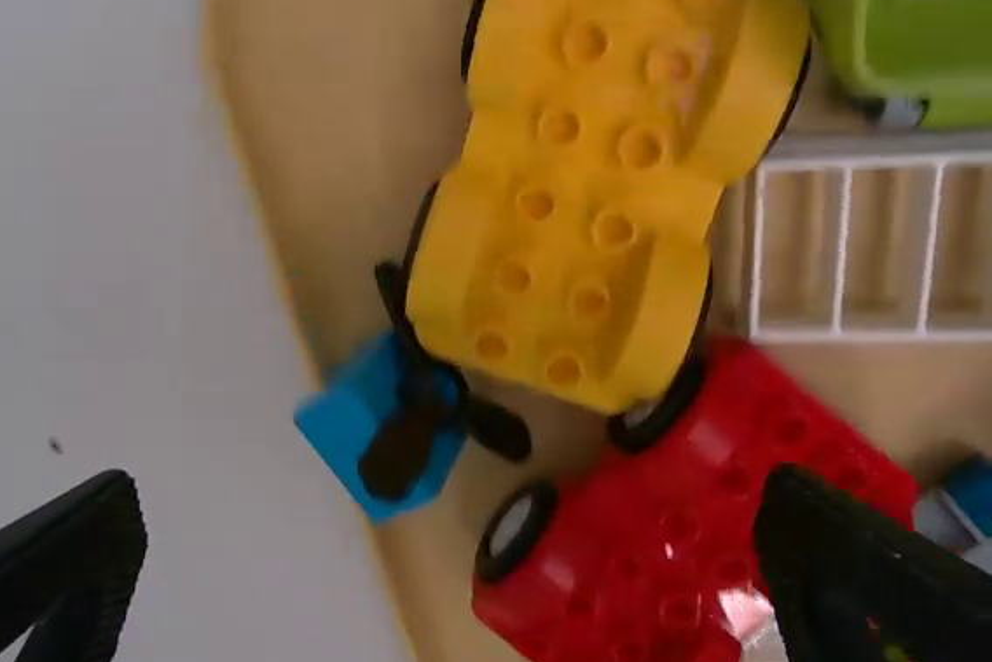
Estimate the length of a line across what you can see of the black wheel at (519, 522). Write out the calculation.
Physical size ≈ 2.8 cm
Opposite edges: (482, 578), (547, 481)
Apparent size = √((547 - 482)² + (578 - 481)²) = 117 px
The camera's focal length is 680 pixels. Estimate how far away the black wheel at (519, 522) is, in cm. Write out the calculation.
Distance from the camera = focal length × physical size / apparent size = 680 × 2.8 / 117 = 16.3 cm
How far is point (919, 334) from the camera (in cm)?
14.0
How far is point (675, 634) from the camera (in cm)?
15.8
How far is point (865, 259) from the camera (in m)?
0.14
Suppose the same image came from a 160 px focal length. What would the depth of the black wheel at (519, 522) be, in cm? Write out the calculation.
Distance from the camera = focal length × physical size / apparent size = 160 × 2.8 / 117 = 3.8 cm
